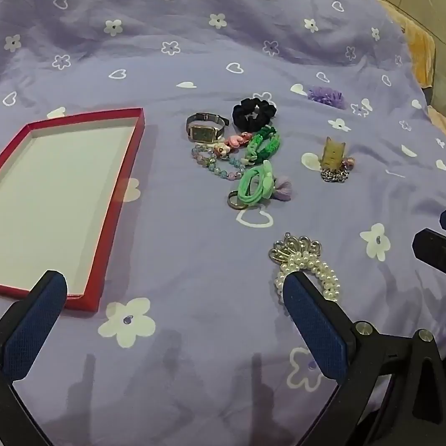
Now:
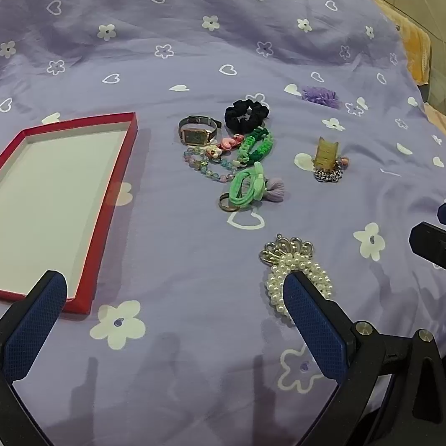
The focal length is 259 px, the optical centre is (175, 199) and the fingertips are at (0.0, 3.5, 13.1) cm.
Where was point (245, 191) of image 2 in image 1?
[254, 189]
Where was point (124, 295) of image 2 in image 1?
[132, 293]
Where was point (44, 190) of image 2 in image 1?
[50, 185]
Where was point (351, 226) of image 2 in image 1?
[357, 226]
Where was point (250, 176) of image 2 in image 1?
[258, 174]
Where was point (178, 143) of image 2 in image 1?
[186, 139]
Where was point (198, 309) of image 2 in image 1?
[207, 307]
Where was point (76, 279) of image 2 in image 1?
[85, 276]
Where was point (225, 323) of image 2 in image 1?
[235, 321]
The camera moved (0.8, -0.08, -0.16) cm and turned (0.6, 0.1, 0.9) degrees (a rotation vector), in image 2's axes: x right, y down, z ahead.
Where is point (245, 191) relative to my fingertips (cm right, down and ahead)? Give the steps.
In image 1: (254, 189)
Lens distortion: small
Without the rotation = (254, 189) rotated by (-0.6, -0.1, -0.9) degrees = (253, 190)
Disparity in x = 253 - 245 = 8 px, too small to triangulate
Depth by eye: about 27.1 cm
Right of the camera: about 7.5 cm
Down from the camera: about -0.9 cm
From the fingertips = (right, down, depth) - fingertips = (7.5, -0.9, 27.1) - (0.0, 3.5, 13.1) = (7.5, -4.4, 14.0) cm
Would closing now pinch that exact spot? no
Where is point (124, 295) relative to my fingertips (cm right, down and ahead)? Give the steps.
In image 1: (132, 293)
Lens distortion: small
Without the rotation = (132, 293) rotated by (-0.6, -0.1, -0.9) degrees = (133, 297)
Disparity in x = 133 - 124 = 9 px, too small to triangulate
Depth by eye: about 19.5 cm
Right of the camera: about -4.1 cm
Down from the camera: about 7.7 cm
From the fingertips = (right, down, depth) - fingertips = (-4.1, 7.7, 19.5) - (0.0, 3.5, 13.1) = (-4.1, 4.2, 6.4) cm
Would closing now pinch that exact spot? no
